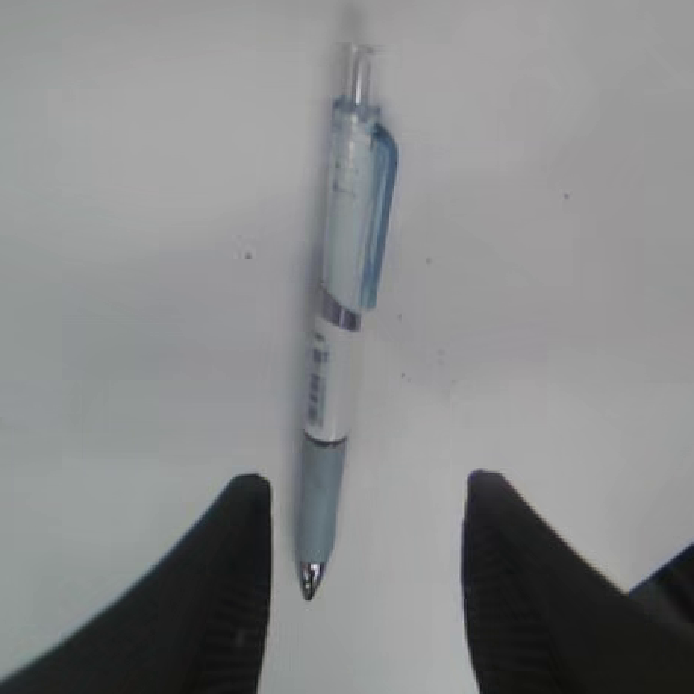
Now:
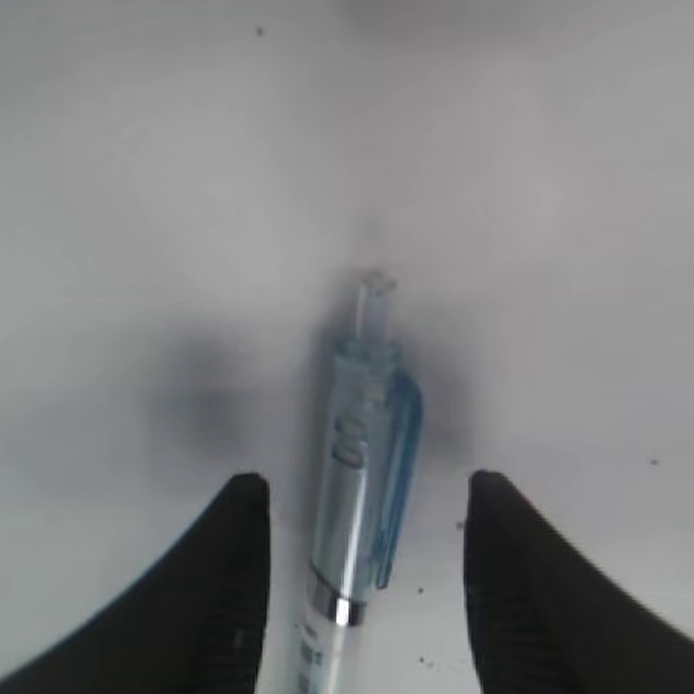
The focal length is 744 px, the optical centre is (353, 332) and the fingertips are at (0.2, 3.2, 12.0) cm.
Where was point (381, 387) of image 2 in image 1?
[367, 132]
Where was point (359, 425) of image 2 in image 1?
[352, 162]
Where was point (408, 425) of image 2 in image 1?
[388, 168]
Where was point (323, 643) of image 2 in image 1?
[329, 344]
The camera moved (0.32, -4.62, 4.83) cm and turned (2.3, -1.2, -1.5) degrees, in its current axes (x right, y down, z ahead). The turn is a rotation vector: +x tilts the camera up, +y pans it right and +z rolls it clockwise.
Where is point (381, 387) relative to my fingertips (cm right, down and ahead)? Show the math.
Same point in image 1: (367, 132)
Lens distortion: small
Corrected for the turn = (367, 132) rotated by (-2.3, 1.2, 1.5) degrees = (387, 164)
Shift in y = 164 − 387 = -223 px
Pixels from centre = 164 − 332 = -168 px
Depth = (focal length × move down − pixels from centre × move ahead) / shift = (744 × (-4.62) − (-168) × 4.83) / (-223) = (-3437.28 − (-811.44)) / (-223) = -2625.84 / (-223) = 11.8 cm
Right of the camera = (x − centre x) × depth / focal length = (381 − 353) × 11.8 / 744 = 0.4 cm
Down from the camera = (y − centre y) × depth / focal length = (387 − 332) × 11.8 / 744 = 0.9 cm
Offset = (right, down, depth) − fingertips = (0.4, 0.9, 11.8) − (0.2, 3.2, 12.0) = (0.2, -2.3, -0.2) cm
Would closing now pinch that exact spot? no
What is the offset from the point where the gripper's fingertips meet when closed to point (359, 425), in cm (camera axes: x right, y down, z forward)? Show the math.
Same point in image 1: (352, 162)
Lens distortion: small
Corrected for the turn = (352, 162) rotated by (-2.3, 1.2, 1.5) degrees = (372, 193)
Shift in y = 193 − 425 = -232 px
Pixels from centre = 193 − 332 = -139 px
Depth = (focal length × move down − pixels from centre × move ahead) / shift = (744 × (-4.62) − (-139) × 4.83) / (-232) = (-3437.28 − (-671.37)) / (-232) = -2765.91 / (-232) = 11.9 cm
Right of the camera = (x − centre x) × depth / focal length = (359 − 353) × 11.9 / 744 = 0.1 cm
Down from the camera = (y − centre y) × depth / focal length = (425 − 332) × 11.9 / 744 = 1.5 cm
Offset = (right, down, depth) − fingertips = (0.1, 1.5, 11.9) − (0.2, 3.2, 12.0) = (-0.1, -1.7, -0.1) cm
Would closing now pinch that exact spot? maybe
